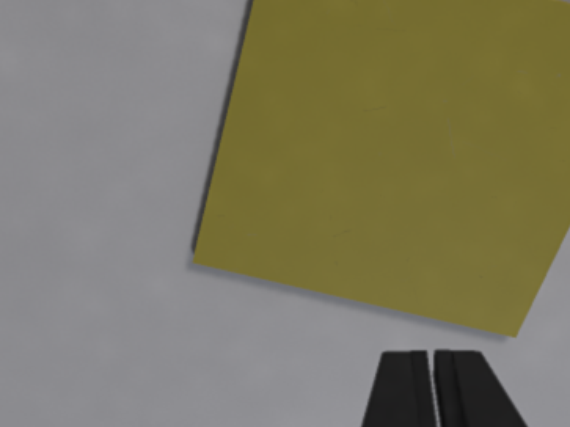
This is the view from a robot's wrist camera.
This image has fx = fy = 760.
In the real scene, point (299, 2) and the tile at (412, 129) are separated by 38 millimeters, point to point.
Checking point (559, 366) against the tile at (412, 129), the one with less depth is the tile at (412, 129).
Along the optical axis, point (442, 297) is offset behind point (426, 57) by 31 millimeters.
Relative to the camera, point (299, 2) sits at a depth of 155 millimeters.
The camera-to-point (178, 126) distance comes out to 175 millimeters.
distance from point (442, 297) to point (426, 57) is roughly 64 millimeters
